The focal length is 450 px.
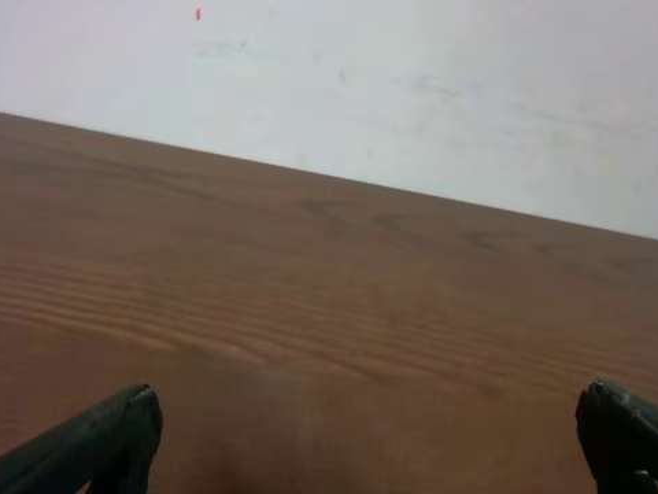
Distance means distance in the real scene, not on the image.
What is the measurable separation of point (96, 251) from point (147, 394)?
345mm

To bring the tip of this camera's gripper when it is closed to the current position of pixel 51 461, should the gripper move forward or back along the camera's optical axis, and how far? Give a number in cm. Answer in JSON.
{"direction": "back", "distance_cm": 2.6}

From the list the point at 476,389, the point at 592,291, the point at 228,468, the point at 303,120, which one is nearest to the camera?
the point at 228,468

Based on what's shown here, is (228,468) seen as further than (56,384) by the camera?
No

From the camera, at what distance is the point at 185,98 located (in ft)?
1.92

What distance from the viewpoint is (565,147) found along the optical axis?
0.57m

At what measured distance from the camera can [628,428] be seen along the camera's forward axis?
73 mm

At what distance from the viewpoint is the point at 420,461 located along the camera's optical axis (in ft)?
0.89

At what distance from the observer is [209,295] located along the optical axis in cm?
37.4

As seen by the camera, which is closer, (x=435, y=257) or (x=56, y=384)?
(x=56, y=384)

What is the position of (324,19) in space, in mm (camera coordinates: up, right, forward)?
(266, -5, 522)

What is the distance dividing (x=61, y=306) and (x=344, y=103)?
1.267 ft

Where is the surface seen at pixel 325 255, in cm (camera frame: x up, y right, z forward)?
(-0.9, -0.2, 45.0)

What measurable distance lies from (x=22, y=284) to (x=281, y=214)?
0.799 feet

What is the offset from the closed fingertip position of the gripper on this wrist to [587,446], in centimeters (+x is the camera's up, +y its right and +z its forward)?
(-0.8, 4.6, -0.8)

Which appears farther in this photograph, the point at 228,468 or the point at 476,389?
the point at 476,389

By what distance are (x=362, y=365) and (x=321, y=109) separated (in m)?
0.36

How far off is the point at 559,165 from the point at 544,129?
58mm

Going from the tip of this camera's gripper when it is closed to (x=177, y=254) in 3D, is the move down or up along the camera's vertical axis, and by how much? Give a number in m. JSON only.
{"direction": "up", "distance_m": 0.027}

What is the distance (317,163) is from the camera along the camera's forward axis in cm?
61.3

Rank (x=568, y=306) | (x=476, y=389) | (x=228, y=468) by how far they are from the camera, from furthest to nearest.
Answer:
(x=568, y=306)
(x=476, y=389)
(x=228, y=468)

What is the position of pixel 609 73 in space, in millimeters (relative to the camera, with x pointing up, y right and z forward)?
(215, 347, 518)

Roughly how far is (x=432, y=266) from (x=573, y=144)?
28.7 cm

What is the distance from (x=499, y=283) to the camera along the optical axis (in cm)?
45.6

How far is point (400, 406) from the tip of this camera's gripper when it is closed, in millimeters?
228

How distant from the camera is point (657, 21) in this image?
1.591 feet

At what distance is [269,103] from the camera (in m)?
0.58
